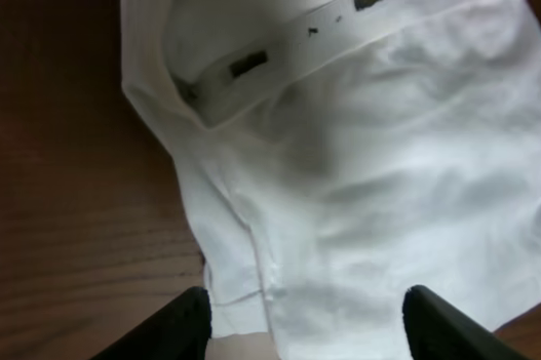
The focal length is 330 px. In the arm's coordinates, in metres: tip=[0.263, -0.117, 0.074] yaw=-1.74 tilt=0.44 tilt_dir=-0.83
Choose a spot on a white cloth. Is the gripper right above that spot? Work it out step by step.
White cloth: at (304, 194)
Where the gripper would land: (266, 237)
Error right in the picture ~ 0.019 m
Error up in the picture ~ 0.021 m
Picture right, in the arm's axes = (cos(yaw), sin(yaw)) = (cos(-1.74), sin(-1.74)) = (-0.168, -0.986)
Picture up, in the arm's axes = (-sin(yaw), cos(yaw)) = (0.986, -0.168)
Move = error right * picture right + error up * picture up = 0.019 * (-0.168, -0.986) + 0.021 * (0.986, -0.168) = (0.018, -0.022) m
New position = tip + move = (0.263, -0.117) + (0.018, -0.022) = (0.281, -0.139) m
Length of the move = sqrt(0.018**2 + (-0.022)**2) = 0.028 m
Lined up (within 0.02 m)? 0.028 >= 0.02, so no
